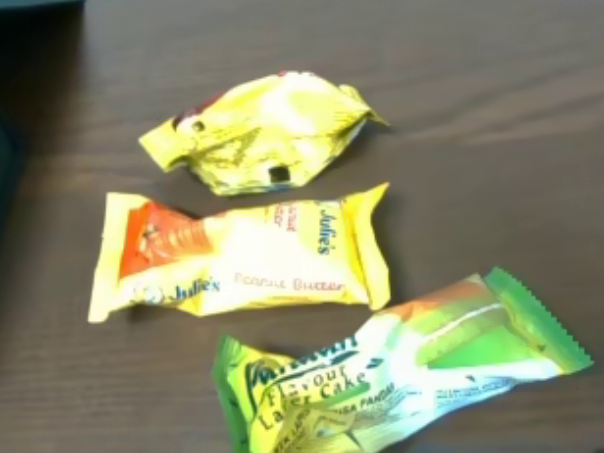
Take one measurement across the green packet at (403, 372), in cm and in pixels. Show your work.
True size ≈ 4.3 cm
Edge pixels: (387, 309), (418, 430)
Apparent size = sqrt((418 - 387)^2 + (430 - 309)^2) = 125 px
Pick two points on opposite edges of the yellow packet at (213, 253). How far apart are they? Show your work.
True size ≈ 11.3 cm
Edge pixels: (100, 258), (376, 247)
Apparent size = sqrt((376 - 100)^2 + (258 - 247)^2) = 276 px
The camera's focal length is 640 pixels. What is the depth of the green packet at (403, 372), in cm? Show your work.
Distance from the camera = focal length * true size / apparent size = 640 * 4.3 / 125 = 22.0 cm
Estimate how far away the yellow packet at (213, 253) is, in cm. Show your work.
Distance from the camera = focal length * true size / apparent size = 640 * 11.3 / 276 = 26.2 cm
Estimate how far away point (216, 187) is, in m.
0.303
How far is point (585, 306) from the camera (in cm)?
23.5
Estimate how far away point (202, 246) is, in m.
0.258
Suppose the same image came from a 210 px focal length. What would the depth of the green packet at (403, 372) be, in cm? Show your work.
Distance from the camera = focal length * true size / apparent size = 210 * 4.3 / 125 = 7.2 cm
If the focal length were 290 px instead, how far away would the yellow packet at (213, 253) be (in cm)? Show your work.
Distance from the camera = focal length * true size / apparent size = 290 * 11.3 / 276 = 11.9 cm
